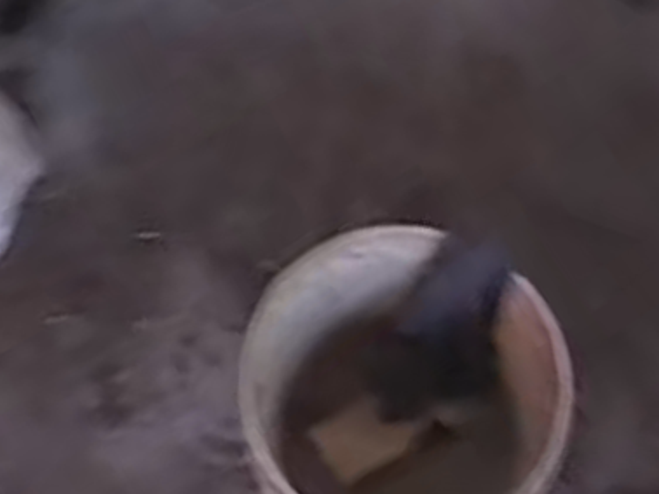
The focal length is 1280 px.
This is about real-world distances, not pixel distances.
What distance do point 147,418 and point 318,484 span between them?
0.24 m

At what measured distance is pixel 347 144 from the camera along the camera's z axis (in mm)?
1677

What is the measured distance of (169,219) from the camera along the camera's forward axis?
1.69 metres

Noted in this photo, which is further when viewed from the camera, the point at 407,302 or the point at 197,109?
the point at 197,109

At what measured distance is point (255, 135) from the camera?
1704 millimetres

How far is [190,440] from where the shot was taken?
4.985 ft

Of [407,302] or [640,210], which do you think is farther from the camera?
[640,210]

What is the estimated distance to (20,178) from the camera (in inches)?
63.72

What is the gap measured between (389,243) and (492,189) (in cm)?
37.6

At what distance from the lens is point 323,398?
1.41 metres

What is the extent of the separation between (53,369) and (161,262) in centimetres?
17.3

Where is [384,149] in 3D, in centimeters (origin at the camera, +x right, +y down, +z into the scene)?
(7.1, -12.7, 166.5)

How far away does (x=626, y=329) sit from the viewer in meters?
1.56

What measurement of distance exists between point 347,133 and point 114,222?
32.2 cm

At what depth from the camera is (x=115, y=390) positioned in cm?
158.5

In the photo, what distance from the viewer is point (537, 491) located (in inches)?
46.46

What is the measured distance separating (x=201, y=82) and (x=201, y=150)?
90mm

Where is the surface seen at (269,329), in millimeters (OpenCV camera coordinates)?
(-62, 85, 1373)

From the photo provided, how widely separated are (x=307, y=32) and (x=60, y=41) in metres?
0.33

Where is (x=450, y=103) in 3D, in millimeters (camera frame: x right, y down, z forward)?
(155, -183, 1637)
